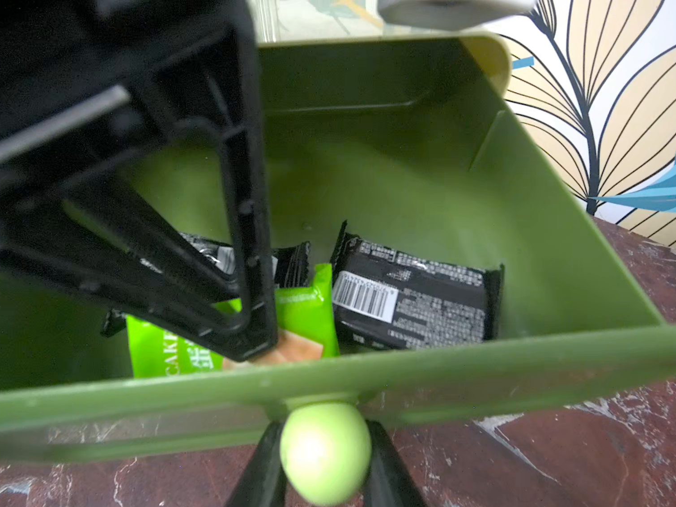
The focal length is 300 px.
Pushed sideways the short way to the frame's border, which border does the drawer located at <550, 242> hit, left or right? right
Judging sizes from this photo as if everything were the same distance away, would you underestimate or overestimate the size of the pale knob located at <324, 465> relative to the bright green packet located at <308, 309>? overestimate
